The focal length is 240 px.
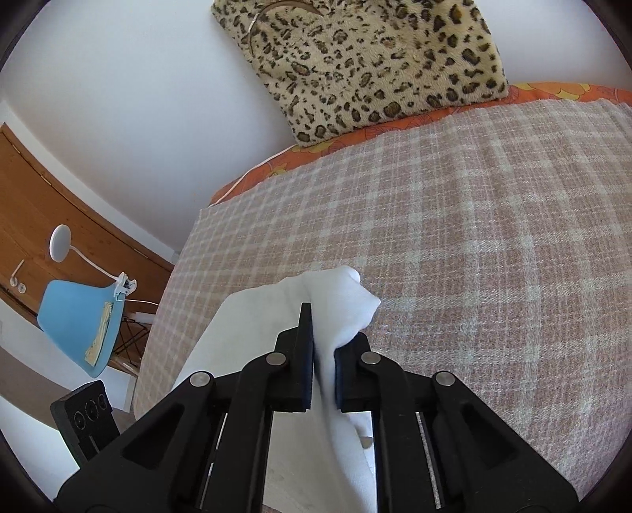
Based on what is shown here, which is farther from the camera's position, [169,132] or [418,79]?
[169,132]

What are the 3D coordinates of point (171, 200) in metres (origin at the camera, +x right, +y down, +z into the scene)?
(-0.650, -0.219, 0.937)

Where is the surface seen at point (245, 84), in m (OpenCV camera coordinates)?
(-0.148, -0.342, 0.407)

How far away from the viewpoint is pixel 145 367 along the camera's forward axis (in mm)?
394

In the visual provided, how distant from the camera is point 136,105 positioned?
0.491 meters

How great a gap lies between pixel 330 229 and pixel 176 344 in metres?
0.320

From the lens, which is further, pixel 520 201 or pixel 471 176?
pixel 471 176

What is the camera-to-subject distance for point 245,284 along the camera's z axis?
0.296 meters

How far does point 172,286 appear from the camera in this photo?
1.583 feet

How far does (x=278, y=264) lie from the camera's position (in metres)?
0.276

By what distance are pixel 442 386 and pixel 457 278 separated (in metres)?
0.109

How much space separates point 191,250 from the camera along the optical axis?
1.659ft

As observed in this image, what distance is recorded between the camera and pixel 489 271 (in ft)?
0.452

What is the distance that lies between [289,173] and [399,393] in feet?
1.229

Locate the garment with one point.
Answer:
(340, 300)

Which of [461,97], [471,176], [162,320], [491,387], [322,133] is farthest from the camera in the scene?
[162,320]

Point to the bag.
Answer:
(367,63)

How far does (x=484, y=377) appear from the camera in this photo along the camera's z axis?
107mm

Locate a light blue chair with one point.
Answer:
(75, 320)

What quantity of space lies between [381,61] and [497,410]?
1.258 feet

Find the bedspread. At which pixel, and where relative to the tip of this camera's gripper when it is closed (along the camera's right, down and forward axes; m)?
[454,237], offset (0.104, -0.046, 0.038)

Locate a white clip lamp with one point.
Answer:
[63,245]
